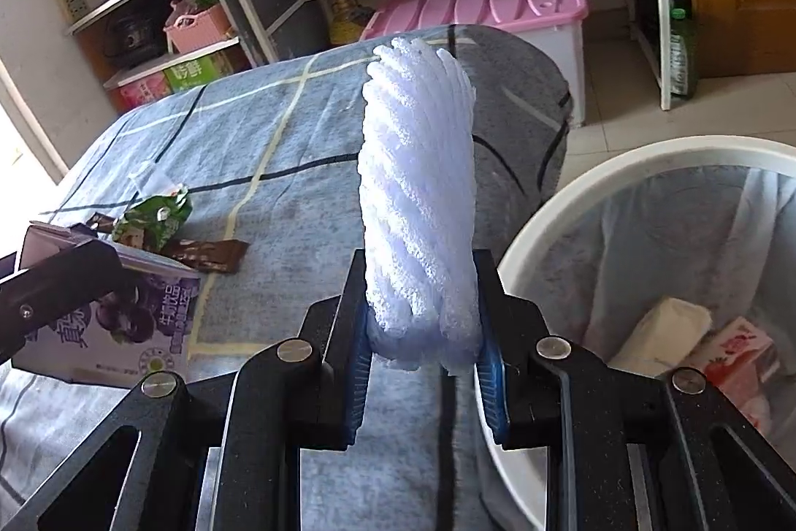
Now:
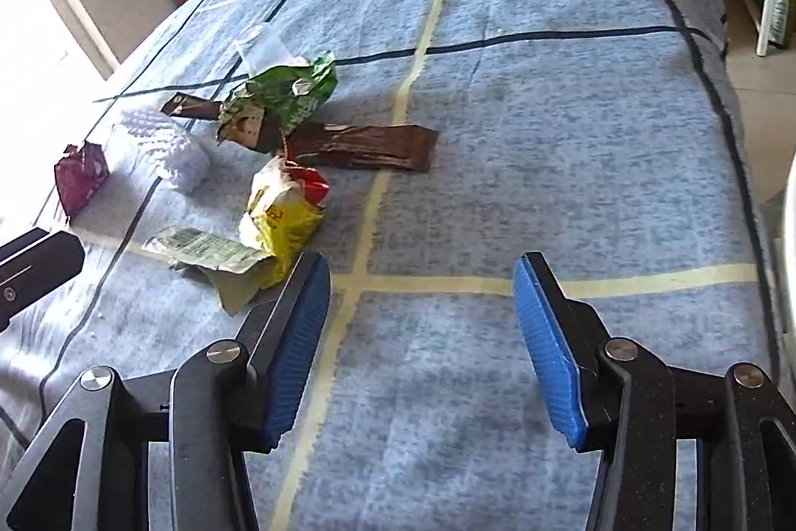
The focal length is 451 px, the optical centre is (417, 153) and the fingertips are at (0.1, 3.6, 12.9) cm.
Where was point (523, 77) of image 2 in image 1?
[309, 198]
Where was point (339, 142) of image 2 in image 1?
[189, 253]
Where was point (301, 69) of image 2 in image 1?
[170, 198]
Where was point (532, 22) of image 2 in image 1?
[334, 147]
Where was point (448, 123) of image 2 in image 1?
[257, 236]
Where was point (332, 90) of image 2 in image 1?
[188, 214]
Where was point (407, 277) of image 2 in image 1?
[216, 344]
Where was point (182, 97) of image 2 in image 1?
[98, 216]
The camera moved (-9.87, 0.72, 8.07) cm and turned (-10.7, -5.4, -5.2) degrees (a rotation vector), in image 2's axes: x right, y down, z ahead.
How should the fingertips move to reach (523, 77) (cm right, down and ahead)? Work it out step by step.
In image 1: (309, 198)
Lens distortion: small
Without the rotation = (309, 198) rotated by (10.7, 5.4, 5.2) degrees = (353, 106)
Parallax in x = 353 - 523 = -170 px
Pixels from centre = 353 - 417 = -64 px
Depth = (focal length * move right - pixels from centre * move ahead) / parallax = (451 * (-9.87) - (-64) * 8.07) / (-170) = (-4451.37 - (-516.48)) / (-170) = -3934.89 / (-170) = 23.1 cm
Right of the camera ≈ 5.6 cm
Down from the camera ≈ -4.0 cm
Offset = (right, down, depth) - fingertips = (5.6, -4.0, 23.1) - (0.1, 3.6, 12.9) = (5.5, -7.6, 10.2) cm
Would the fingertips close on that exact spot? no
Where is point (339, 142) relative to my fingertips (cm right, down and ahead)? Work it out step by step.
In image 1: (189, 253)
Lens distortion: too large to triangulate
Estimated depth ≈ 22.4 cm
Right of the camera = (x - centre x) * depth / focal length = (339 - 417) * 22.4 / 451 = -3.9 cm
Down from the camera = (y - centre y) * depth / focal length = (142 - 153) * 22.4 / 451 = -0.5 cm
Offset = (right, down, depth) - fingertips = (-3.9, -0.5, 22.4) - (0.1, 3.6, 12.9) = (-4.0, -4.1, 9.5) cm
Would the fingertips close on that exact spot? no
